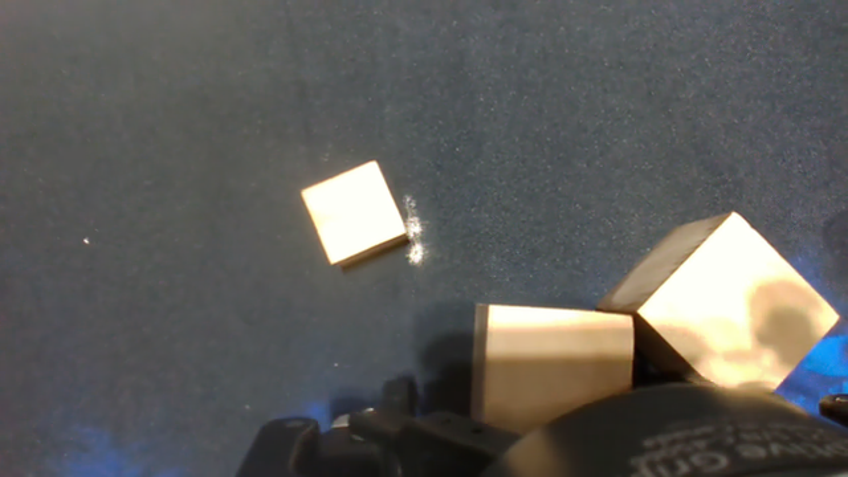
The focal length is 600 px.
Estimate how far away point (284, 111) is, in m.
0.25
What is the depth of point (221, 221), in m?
0.25
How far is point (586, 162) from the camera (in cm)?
25.3
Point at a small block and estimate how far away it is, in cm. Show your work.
Location: (351, 207)
Endpoints: (338, 174), (370, 252)
Span in pixels = √((370 − 338)² + (252 − 174)²) = 84 px
True span ≈ 3.1 cm
Depth = focal length × true span ÷ span in pixels = 600 × 3.1 ÷ 84 = 22.1 cm
